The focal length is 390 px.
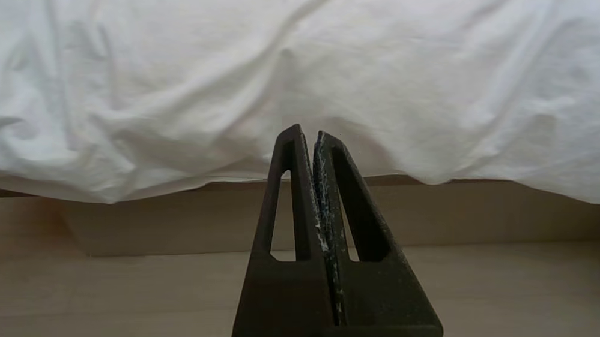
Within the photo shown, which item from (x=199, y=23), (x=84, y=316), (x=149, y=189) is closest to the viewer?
(x=199, y=23)

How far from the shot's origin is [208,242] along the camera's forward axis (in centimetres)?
82.8

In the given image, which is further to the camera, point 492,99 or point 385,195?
point 385,195

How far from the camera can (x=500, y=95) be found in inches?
17.93

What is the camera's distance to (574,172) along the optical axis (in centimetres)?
50.2

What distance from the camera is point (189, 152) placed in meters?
0.46

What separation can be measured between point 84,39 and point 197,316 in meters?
0.55

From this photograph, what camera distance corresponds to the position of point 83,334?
0.71 meters

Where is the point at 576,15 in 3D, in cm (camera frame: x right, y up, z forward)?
(30.1, 16.7, 43.1)

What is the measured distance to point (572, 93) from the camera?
17.80 inches

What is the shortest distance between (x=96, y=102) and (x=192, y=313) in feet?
1.60

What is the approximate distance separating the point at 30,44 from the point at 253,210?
0.46m

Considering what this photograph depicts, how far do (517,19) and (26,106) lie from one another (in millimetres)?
556

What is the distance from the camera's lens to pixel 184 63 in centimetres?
40.8

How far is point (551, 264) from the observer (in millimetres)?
869

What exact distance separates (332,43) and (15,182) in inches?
18.28

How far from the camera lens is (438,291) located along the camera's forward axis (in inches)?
32.07

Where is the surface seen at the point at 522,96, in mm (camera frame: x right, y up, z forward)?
(264, 85, 468)

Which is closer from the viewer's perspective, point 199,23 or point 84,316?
point 199,23

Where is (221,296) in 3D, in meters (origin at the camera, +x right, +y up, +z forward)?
(-0.159, -0.259, 0.783)

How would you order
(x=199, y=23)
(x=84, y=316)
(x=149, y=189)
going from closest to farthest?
(x=199, y=23)
(x=149, y=189)
(x=84, y=316)

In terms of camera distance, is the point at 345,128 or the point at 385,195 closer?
the point at 345,128

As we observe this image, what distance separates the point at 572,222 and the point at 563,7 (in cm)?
61.3
